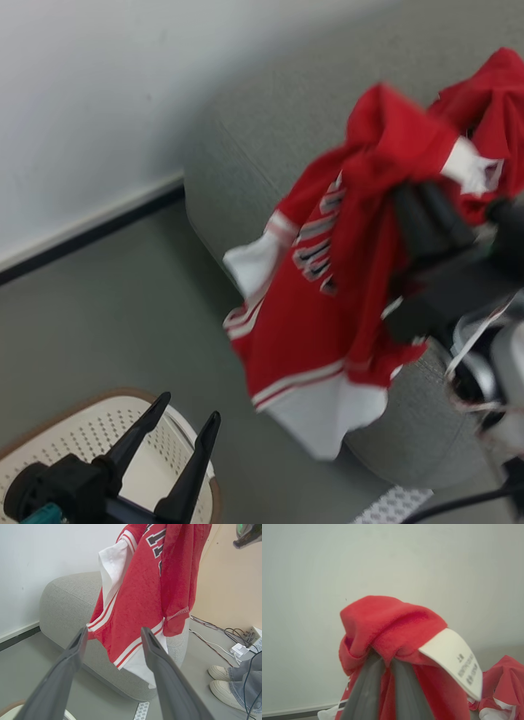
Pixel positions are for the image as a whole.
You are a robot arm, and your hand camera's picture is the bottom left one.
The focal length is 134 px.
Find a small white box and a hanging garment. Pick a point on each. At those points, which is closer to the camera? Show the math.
Small white box: at (259, 638), depth ≈ 100.5 cm
Hanging garment: at (145, 605), depth ≈ 18.6 cm
Comparison: 18.6 < 100.5
Closer to the camera: hanging garment
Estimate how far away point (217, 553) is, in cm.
108.7
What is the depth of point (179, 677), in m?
0.068
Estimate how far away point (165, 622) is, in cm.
20.5
